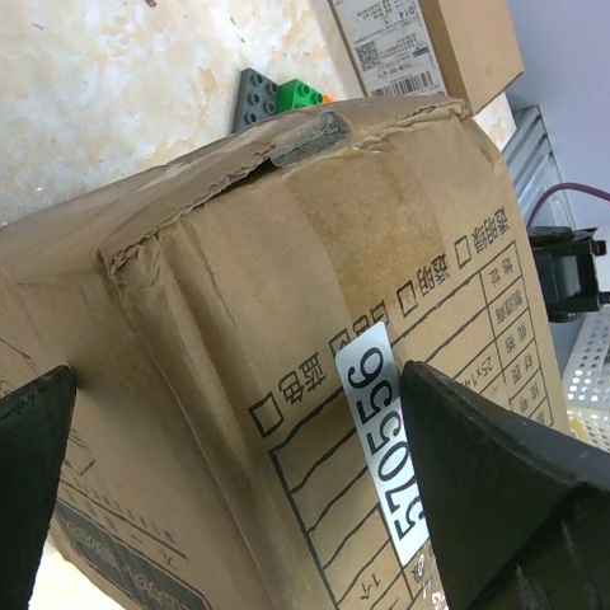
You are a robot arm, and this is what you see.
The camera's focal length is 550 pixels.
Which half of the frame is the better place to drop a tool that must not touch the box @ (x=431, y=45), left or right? left
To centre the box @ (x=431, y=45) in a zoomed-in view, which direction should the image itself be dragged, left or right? left
